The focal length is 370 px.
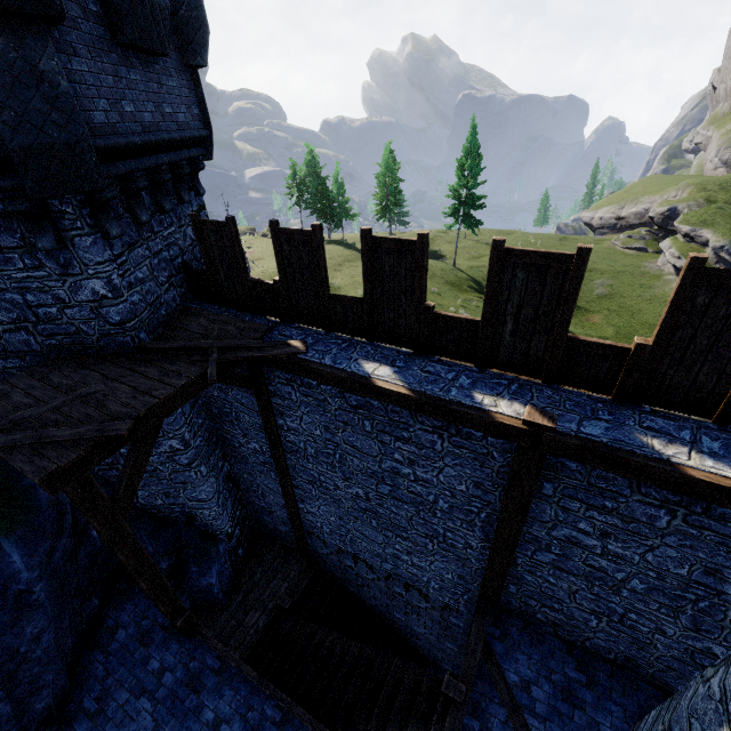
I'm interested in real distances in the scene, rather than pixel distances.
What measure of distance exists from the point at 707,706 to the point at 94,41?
451 inches

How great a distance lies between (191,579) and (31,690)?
413 cm

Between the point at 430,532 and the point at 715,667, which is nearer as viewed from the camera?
the point at 715,667

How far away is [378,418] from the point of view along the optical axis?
636 centimetres

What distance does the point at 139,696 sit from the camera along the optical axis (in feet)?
21.8

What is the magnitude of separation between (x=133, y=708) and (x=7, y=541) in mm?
3755

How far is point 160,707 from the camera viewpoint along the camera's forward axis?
21.3 ft

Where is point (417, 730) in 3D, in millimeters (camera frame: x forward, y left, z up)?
(6234, -886, -6225)

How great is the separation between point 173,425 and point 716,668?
9.25 meters

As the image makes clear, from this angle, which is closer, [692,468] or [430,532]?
[692,468]

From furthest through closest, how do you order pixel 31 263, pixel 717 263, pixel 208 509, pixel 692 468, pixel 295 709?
pixel 717 263 > pixel 208 509 > pixel 295 709 > pixel 31 263 > pixel 692 468

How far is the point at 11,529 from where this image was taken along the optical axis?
5.75 meters

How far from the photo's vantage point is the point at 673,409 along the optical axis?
487 centimetres

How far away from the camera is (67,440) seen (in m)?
4.89

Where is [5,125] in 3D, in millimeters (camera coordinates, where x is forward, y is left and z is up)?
(4324, 4263, 2845)

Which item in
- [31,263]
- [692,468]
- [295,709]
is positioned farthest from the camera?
[295,709]

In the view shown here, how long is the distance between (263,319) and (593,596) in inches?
310

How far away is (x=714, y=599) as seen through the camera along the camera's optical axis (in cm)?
491

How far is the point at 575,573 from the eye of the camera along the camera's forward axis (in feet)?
19.6

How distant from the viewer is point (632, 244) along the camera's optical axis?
48656mm

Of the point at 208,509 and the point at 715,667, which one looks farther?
the point at 208,509

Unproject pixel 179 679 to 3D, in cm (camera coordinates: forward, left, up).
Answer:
(681, 346, -584)

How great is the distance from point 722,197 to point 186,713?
211 feet
